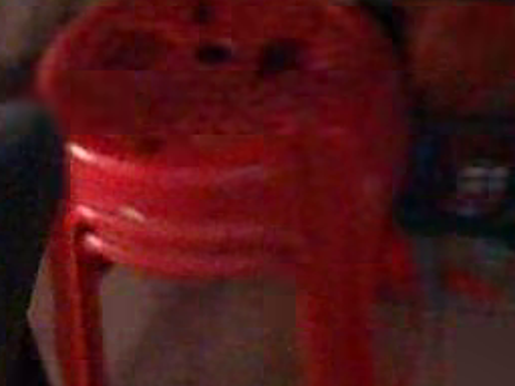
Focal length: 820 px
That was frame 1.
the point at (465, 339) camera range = 92.7 centimeters
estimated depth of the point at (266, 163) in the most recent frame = 52.9 centimeters
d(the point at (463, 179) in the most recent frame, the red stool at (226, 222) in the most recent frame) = 49.3 centimeters
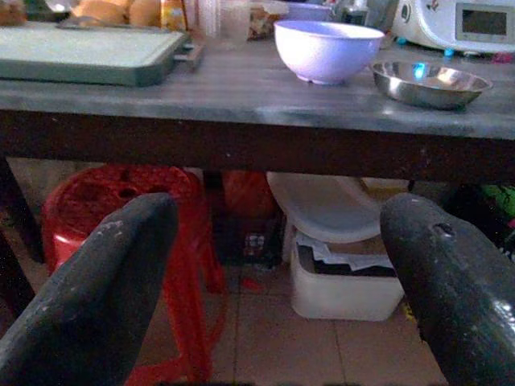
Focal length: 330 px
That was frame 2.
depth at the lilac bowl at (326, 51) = 36.6 centimeters
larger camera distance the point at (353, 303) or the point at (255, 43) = the point at (353, 303)
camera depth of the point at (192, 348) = 63.6 centimeters
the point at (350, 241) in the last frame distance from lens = 78.6 centimeters
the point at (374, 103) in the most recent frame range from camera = 37.3 centimeters
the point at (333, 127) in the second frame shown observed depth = 34.0 centimeters
